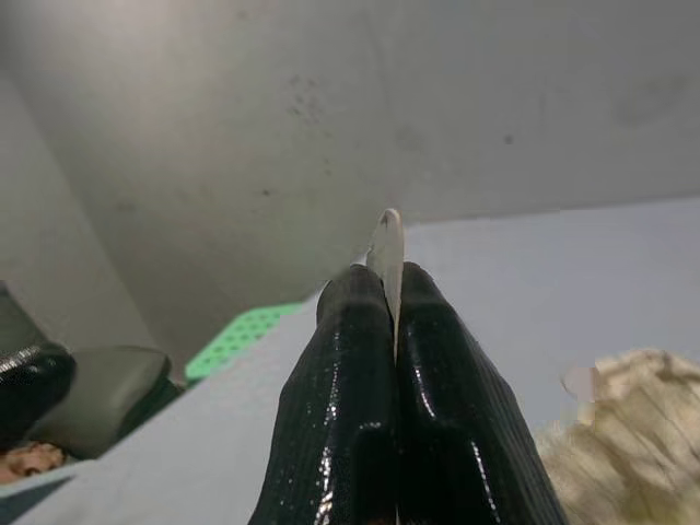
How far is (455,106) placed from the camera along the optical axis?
811 mm

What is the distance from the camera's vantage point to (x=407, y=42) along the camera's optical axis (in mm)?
808

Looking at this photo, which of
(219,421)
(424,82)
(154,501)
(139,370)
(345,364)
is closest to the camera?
(345,364)

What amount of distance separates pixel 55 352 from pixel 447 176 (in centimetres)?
75.3

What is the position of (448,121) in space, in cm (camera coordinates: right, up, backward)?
(18.0, 24.4, -81.9)

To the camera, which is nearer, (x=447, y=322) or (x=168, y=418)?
(x=447, y=322)

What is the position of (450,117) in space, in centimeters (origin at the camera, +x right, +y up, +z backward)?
(18.2, 25.2, -81.7)

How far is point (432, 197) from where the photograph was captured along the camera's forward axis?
86.4 cm

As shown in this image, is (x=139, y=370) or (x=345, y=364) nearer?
(x=345, y=364)

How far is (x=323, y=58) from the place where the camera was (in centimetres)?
86.3

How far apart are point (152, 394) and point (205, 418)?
2.130ft

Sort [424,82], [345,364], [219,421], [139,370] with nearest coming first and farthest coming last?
[345,364] → [219,421] → [424,82] → [139,370]

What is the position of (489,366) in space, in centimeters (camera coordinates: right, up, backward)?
(2.1, -1.7, -6.7)

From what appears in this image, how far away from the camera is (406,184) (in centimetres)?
87.6

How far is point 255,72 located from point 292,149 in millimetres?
176

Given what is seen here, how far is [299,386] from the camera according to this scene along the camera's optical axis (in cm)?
6.3

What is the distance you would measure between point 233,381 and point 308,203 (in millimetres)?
580

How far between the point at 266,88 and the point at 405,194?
37.9 centimetres

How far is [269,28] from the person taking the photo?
891mm

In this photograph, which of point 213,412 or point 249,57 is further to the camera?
point 249,57

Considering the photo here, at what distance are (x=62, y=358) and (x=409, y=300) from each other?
0.543 feet

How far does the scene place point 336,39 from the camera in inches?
33.17

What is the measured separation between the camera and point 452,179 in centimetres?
84.1
